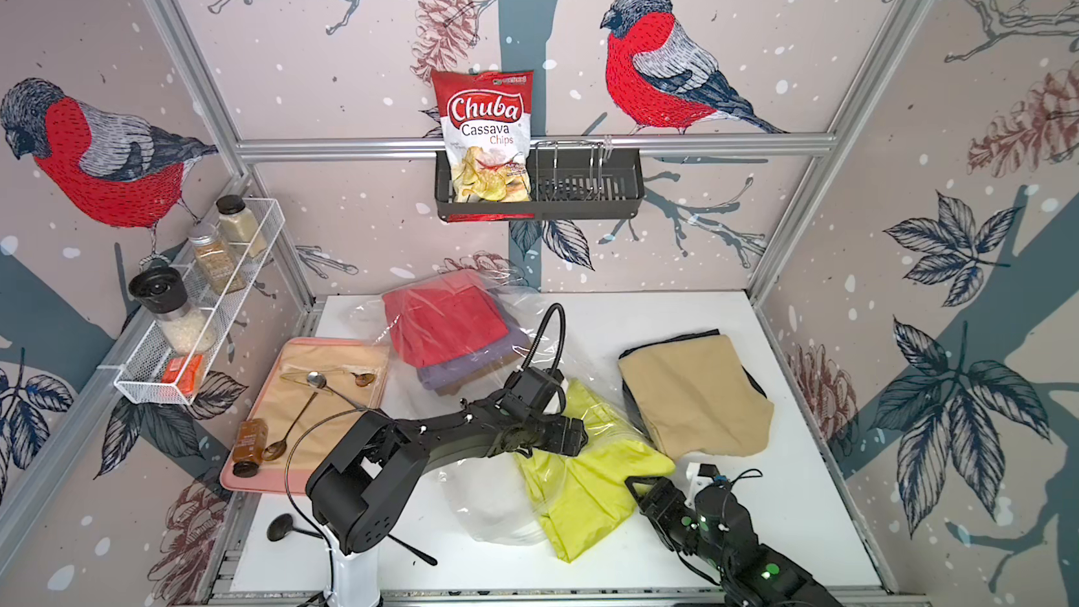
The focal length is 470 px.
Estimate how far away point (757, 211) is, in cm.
113.1
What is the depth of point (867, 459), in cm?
90.6
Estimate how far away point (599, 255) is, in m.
1.209
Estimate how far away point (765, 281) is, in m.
1.210
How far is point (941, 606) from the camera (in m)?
0.767
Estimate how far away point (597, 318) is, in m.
1.235
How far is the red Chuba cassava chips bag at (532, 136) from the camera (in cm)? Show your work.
True size ≈ 22.8 cm
Opposite edges: (530, 201), (534, 71)
Apparent size = √((534 - 530)² + (201 - 71)²) = 130 px
Distance from the camera = focal length · true size / apparent size = 470 · 22.8 / 130 = 82.4 cm
